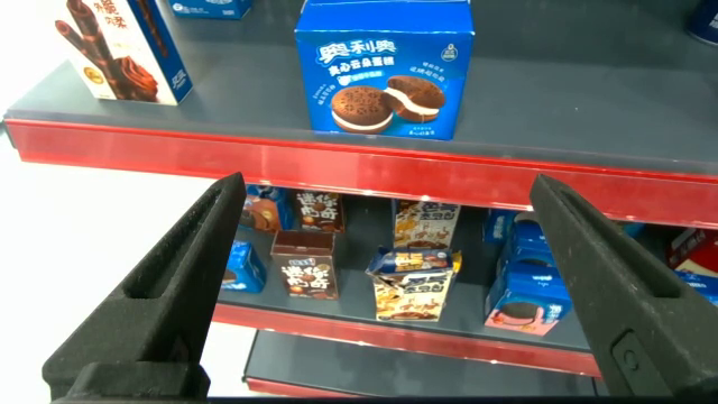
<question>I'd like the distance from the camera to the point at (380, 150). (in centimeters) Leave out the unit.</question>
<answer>25.9</answer>
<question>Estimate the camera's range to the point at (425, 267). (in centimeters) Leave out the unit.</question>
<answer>50.2</answer>
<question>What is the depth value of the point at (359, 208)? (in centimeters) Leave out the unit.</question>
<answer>73.7</answer>
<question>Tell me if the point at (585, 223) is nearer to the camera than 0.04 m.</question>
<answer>No.</answer>
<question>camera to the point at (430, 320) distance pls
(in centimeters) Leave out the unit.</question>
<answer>59.4</answer>
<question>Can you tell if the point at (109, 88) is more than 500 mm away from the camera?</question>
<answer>No.</answer>
